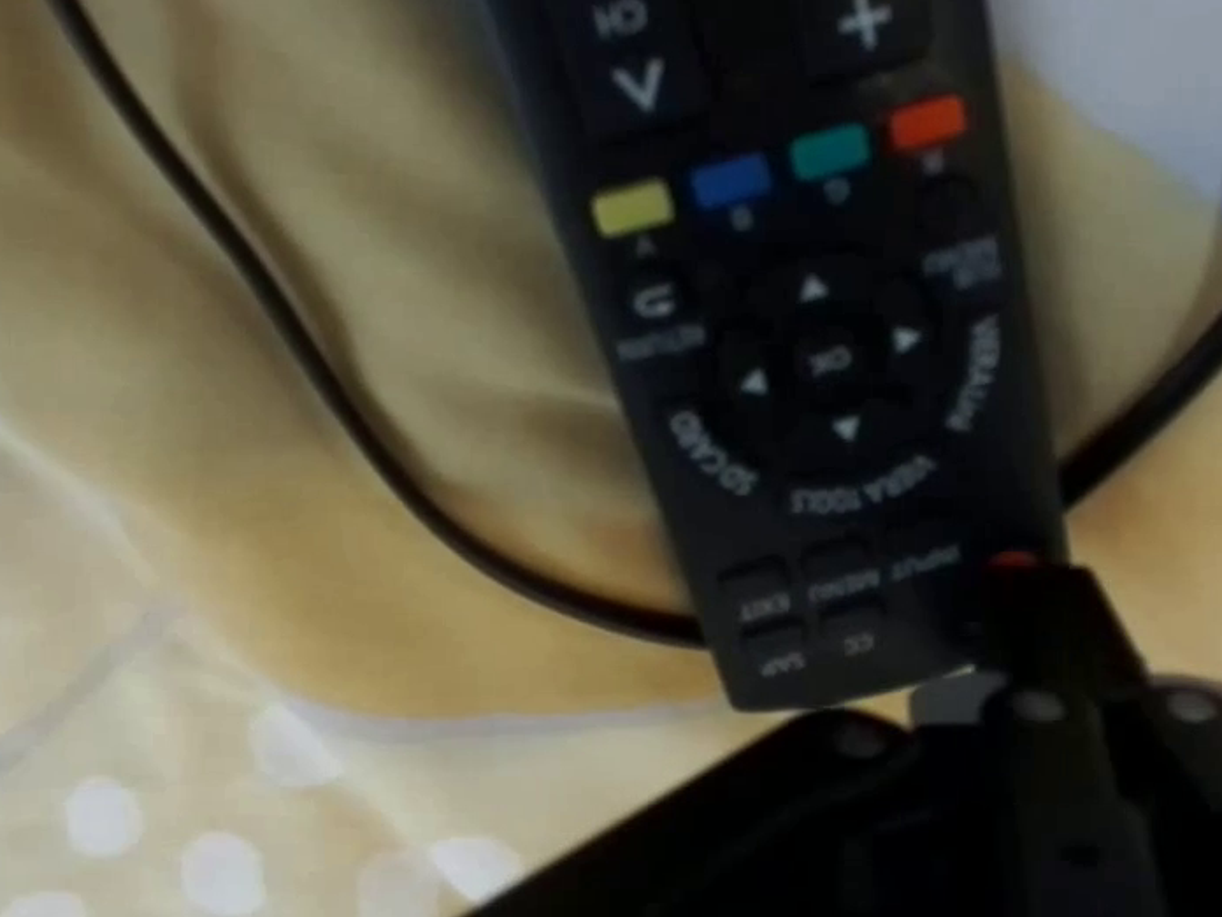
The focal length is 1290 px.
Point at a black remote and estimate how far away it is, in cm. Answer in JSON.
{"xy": [824, 438], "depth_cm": 15.1}
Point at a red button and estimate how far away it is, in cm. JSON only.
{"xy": [1015, 564], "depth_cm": 16.4}
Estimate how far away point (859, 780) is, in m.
0.11
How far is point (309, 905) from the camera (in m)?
0.20
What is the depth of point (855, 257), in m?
0.14
